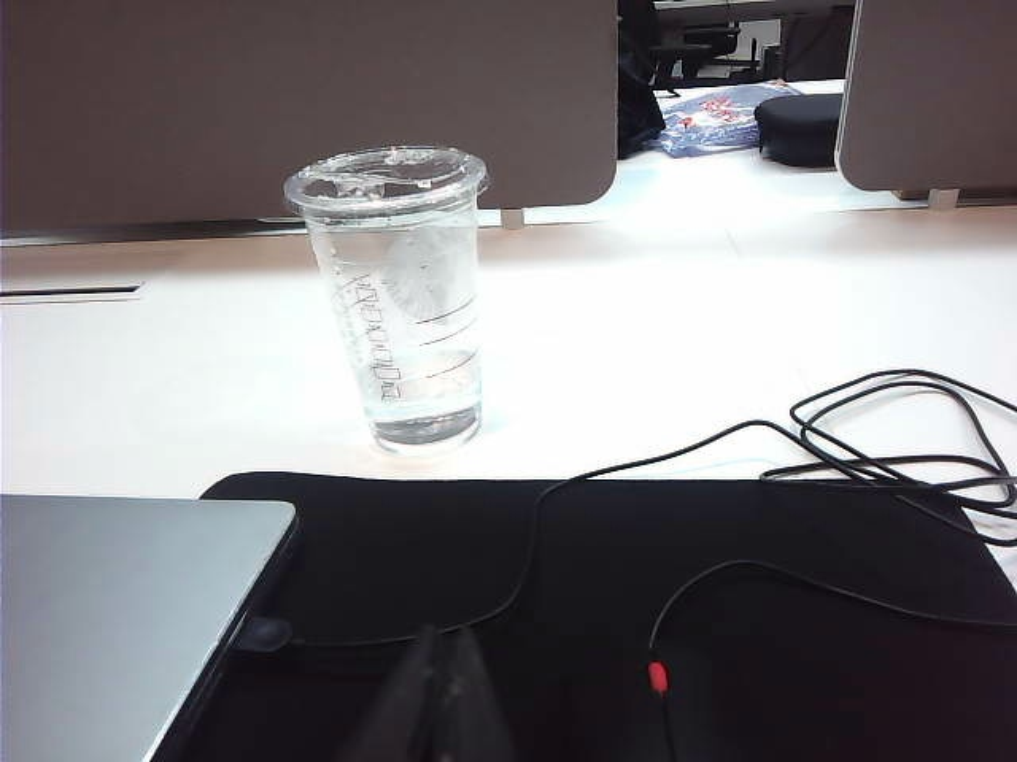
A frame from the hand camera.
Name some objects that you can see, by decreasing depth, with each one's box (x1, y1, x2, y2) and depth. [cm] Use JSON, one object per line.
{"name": "clear plastic bag", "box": [650, 81, 799, 157], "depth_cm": 93.2}
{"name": "black cable", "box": [292, 368, 1017, 649], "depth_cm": 34.8}
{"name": "clear plastic cup", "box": [284, 146, 486, 452], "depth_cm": 31.7}
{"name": "silver laptop", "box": [0, 495, 294, 762], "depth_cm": 26.8}
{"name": "black desk mat", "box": [186, 473, 1017, 762], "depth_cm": 25.2}

